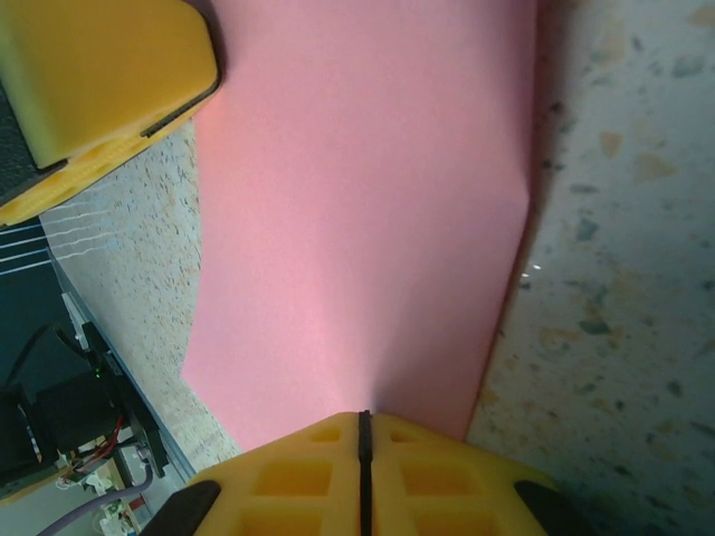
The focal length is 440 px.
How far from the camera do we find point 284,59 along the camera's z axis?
0.254 feet

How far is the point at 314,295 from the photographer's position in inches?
3.77

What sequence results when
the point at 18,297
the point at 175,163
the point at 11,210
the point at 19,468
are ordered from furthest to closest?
the point at 18,297
the point at 19,468
the point at 175,163
the point at 11,210

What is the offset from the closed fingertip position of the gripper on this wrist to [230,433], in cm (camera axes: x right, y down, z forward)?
(-5.5, 3.3, 8.9)

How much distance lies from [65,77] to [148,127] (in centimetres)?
2.2

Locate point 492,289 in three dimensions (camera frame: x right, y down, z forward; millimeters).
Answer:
(18, 2, 60)

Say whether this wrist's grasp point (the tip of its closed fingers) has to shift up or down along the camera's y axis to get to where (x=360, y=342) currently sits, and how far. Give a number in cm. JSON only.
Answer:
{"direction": "up", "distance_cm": 2.1}

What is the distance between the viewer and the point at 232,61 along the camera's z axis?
9.0 cm

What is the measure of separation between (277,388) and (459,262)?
0.274ft

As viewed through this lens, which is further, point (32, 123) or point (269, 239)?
point (269, 239)

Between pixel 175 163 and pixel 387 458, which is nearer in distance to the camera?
pixel 387 458

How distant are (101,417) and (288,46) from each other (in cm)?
42.5

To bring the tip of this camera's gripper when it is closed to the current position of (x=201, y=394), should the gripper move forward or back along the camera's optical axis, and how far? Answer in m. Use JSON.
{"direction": "forward", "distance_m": 0.106}

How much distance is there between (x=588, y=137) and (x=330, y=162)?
0.043 metres

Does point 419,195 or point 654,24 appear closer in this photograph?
point 654,24

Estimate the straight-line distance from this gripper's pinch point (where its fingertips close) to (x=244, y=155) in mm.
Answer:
67

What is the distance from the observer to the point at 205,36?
86 millimetres

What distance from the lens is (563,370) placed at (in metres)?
0.056

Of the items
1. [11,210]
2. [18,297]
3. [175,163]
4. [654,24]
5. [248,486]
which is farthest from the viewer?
[18,297]

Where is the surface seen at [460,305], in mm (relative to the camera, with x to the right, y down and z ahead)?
(15, 5, 66)

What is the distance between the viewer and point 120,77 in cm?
7.6

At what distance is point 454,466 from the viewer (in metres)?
0.068

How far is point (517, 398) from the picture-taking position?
6.3 cm

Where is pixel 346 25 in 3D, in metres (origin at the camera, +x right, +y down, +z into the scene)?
(-0.002, -0.036, 0.064)

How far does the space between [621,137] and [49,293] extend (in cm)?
77.1

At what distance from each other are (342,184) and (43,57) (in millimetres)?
51

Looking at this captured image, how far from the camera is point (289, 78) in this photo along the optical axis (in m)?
0.078
